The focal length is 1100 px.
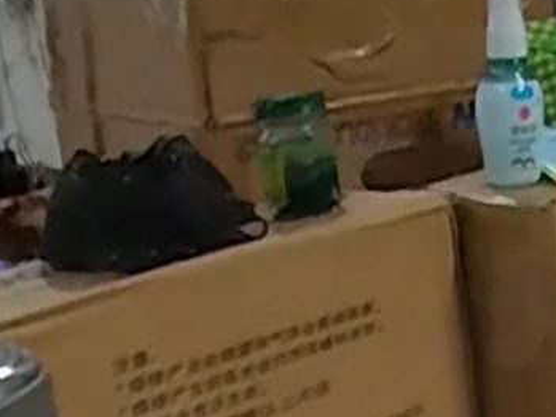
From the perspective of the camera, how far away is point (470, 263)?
0.633m

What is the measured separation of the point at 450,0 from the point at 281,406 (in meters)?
0.436

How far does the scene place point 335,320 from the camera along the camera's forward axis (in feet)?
1.955

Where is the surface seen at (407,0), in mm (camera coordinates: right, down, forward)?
(103, -166, 877)

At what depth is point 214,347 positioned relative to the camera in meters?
0.555

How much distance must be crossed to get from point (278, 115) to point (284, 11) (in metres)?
0.230

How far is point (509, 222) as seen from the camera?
0.610 metres

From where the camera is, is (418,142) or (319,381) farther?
(418,142)

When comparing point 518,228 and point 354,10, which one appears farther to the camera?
point 354,10

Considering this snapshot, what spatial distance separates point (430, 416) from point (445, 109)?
318mm

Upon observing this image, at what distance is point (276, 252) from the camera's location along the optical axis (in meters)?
0.568

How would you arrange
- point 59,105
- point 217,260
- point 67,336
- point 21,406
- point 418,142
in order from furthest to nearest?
point 59,105 > point 418,142 > point 217,260 > point 67,336 > point 21,406

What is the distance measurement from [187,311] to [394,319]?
0.138 meters

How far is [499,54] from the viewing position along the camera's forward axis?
25.19 inches

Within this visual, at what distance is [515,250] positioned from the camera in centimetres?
60.5

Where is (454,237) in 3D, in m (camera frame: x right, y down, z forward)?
(0.102, 0.017, 0.634)

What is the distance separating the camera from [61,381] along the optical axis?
489 millimetres

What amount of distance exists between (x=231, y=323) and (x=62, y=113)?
77.0 cm

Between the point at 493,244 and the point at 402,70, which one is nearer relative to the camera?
the point at 493,244

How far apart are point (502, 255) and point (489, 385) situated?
90 mm

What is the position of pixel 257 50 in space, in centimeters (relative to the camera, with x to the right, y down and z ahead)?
(-1.5, -11.6, 81.6)

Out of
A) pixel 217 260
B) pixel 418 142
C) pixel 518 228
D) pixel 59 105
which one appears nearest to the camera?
pixel 217 260

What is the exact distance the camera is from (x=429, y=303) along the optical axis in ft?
2.067
